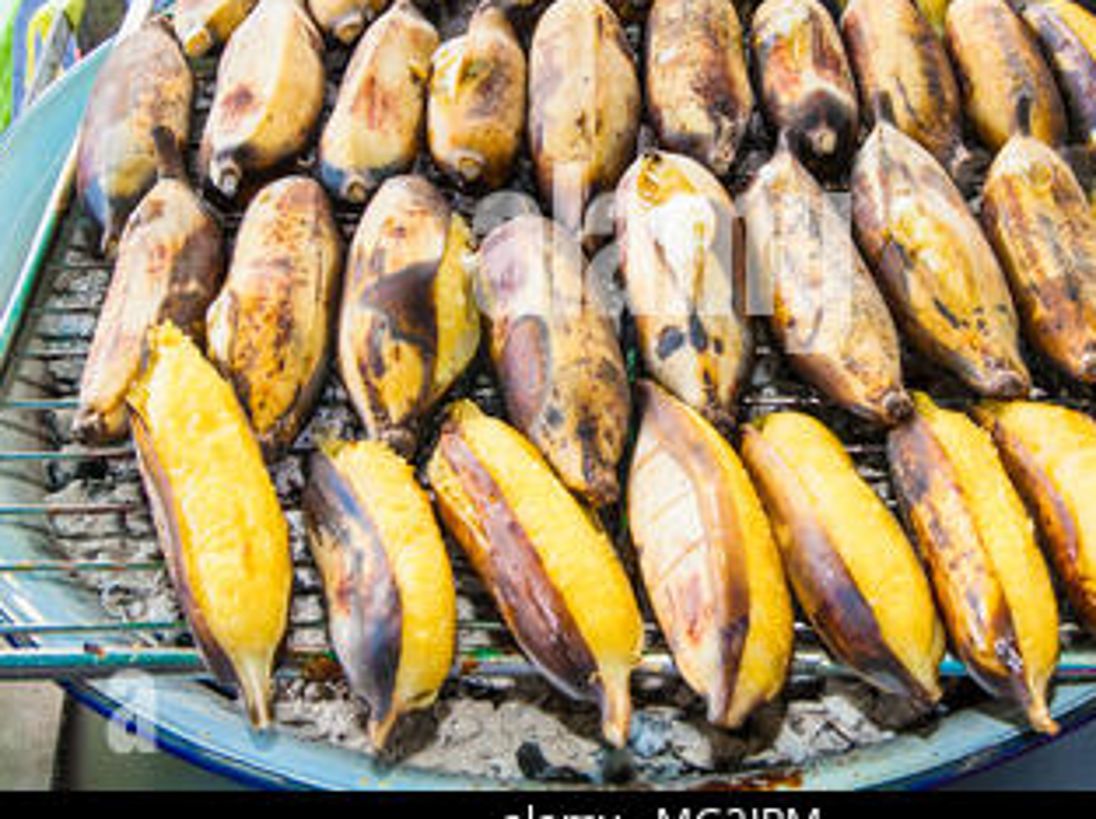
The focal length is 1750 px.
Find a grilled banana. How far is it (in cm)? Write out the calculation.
Position in the image: (215, 516)
Endpoints: (162, 327), (267, 722)
Size in the image = sqrt((267 - 162)^2 + (722 - 327)^2) = 409 px
Actual size: about 12.0 cm
Distance = focal length * actual size / size in the image = 1750 * 12.0 / 409 = 51.3 cm
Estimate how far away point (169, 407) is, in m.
0.531
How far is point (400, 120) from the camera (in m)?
0.634
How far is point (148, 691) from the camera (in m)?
0.523
